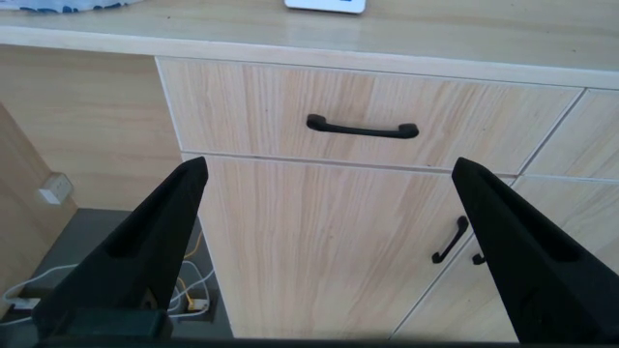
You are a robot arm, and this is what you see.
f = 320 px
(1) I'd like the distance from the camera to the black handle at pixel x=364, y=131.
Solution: 14.6 inches
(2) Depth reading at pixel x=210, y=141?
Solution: 16.0 inches
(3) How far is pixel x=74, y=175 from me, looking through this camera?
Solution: 45.7 inches
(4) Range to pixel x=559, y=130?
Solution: 15.2 inches
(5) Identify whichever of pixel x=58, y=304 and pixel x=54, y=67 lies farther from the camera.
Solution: Pixel x=54, y=67
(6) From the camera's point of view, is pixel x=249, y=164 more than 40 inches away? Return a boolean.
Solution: False
